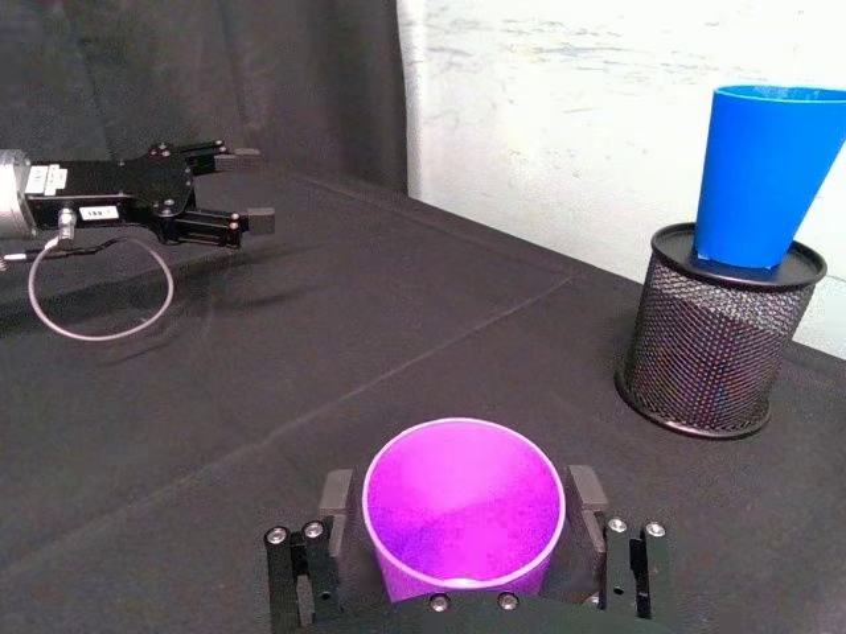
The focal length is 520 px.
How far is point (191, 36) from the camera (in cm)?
72.1
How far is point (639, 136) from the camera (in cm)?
68.5
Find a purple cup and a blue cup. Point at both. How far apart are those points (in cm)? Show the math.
Purple cup: pixel (463, 495), depth ≈ 17.7 cm
Blue cup: pixel (776, 138), depth ≈ 22.3 cm
Gap across the image ≈ 19.7 cm
Depth gap = 22.3 − 17.7 = 4.6 cm
Distance = √(gap across the image² + depth gap²) = √(19.7² + 4.6²) = 20.2 cm
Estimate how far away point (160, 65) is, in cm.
71.2
